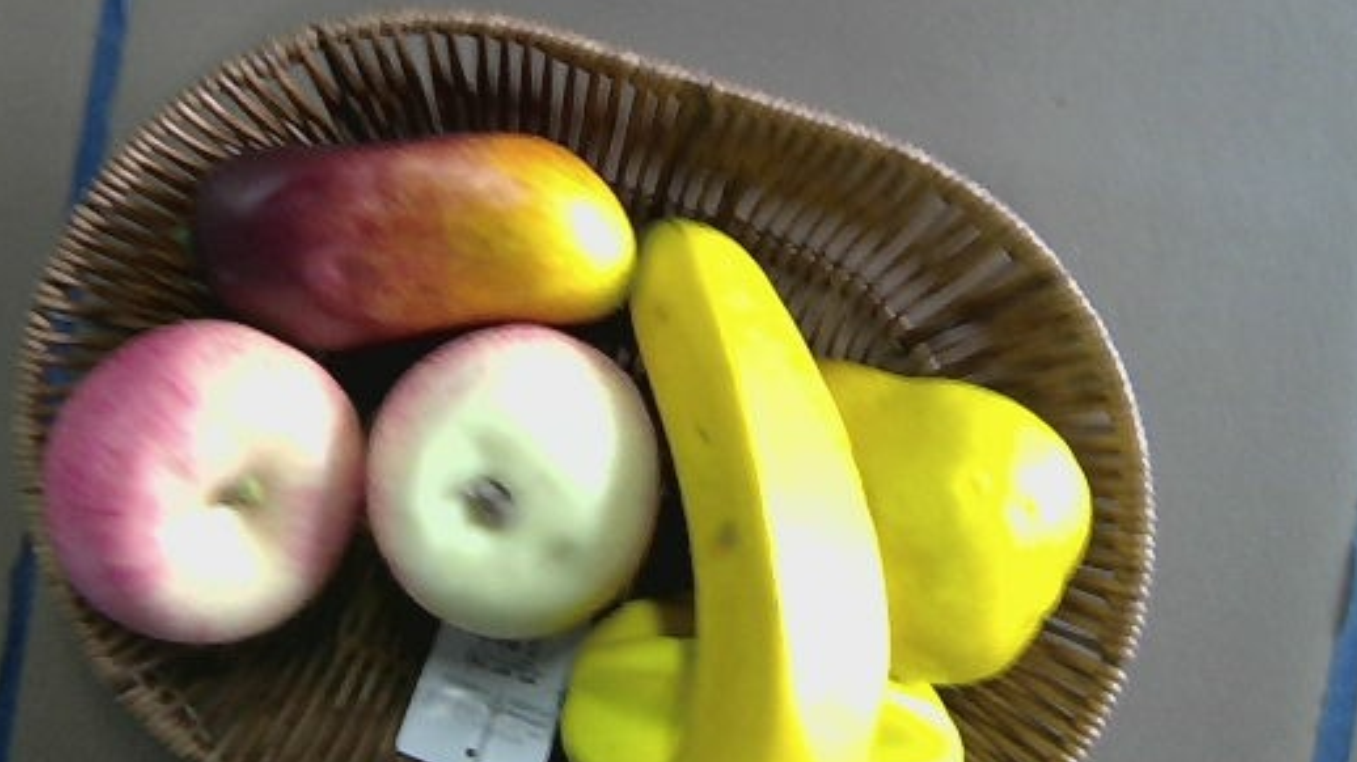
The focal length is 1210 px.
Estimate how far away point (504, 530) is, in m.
0.295
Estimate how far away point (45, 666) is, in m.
0.388
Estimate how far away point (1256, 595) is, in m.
0.357
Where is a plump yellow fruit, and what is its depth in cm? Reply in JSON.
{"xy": [978, 488], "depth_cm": 28.8}
